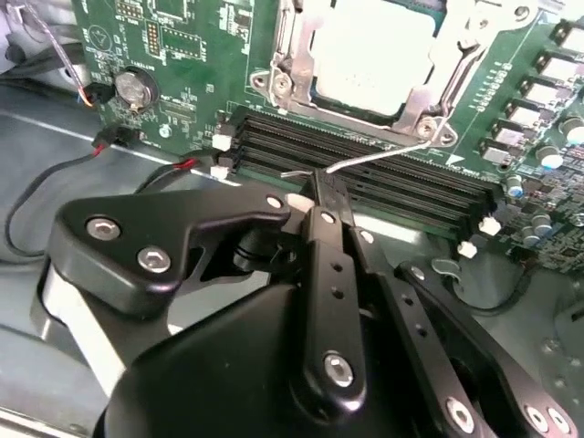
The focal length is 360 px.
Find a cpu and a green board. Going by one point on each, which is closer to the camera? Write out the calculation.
Cpu: at (374, 46), depth ≈ 14.3 cm
Green board: at (183, 55), depth ≈ 17.5 cm
Depths: 14.3 < 17.5
Closer: cpu
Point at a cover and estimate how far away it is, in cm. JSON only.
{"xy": [302, 63], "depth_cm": 15.6}
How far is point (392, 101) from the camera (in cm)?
15.7
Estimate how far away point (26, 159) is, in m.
0.205
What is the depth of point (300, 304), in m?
0.082
